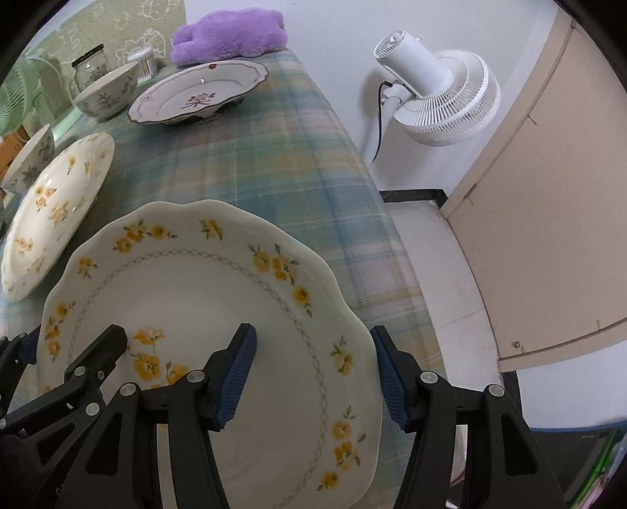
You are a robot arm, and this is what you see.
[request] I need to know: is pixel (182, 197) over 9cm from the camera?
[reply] yes
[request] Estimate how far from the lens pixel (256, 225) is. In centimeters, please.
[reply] around 12cm
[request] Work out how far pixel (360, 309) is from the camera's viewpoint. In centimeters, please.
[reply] around 14cm
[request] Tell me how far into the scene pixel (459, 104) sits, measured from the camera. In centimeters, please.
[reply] around 31cm
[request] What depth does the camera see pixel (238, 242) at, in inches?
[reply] around 5in
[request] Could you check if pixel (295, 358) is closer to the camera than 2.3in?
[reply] no
